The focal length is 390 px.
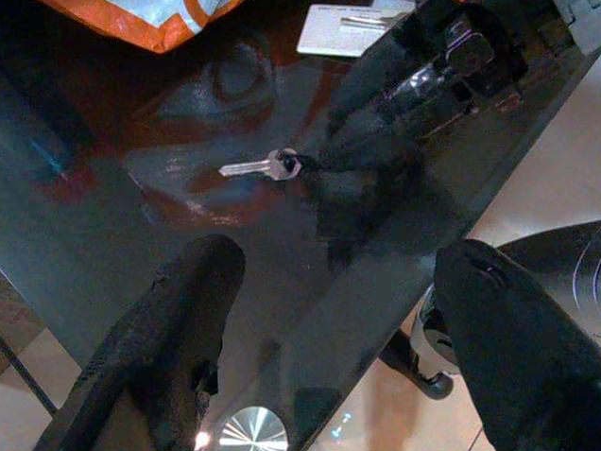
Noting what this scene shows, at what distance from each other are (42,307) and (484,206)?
249mm

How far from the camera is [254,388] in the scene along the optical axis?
183 mm

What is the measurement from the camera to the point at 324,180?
22.3 cm

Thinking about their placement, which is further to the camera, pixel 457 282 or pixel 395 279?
pixel 395 279

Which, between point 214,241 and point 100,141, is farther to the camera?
point 100,141

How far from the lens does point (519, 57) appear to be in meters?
0.133

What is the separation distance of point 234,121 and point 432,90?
13.5cm

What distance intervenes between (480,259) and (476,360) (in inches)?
0.84

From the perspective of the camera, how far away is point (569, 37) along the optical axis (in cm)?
12.5

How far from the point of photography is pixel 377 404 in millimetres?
772

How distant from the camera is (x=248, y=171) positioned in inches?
8.76

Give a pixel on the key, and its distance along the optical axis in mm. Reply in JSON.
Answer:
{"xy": [260, 166], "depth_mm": 221}

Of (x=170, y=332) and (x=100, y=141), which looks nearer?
(x=170, y=332)

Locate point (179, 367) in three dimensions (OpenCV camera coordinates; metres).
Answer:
(-0.021, 0.024, 0.065)

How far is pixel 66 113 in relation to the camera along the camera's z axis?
246mm

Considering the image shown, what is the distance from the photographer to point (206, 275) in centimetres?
7.9

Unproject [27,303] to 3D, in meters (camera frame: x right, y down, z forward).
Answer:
(-0.141, 0.040, 0.197)

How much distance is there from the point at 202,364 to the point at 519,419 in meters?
0.058
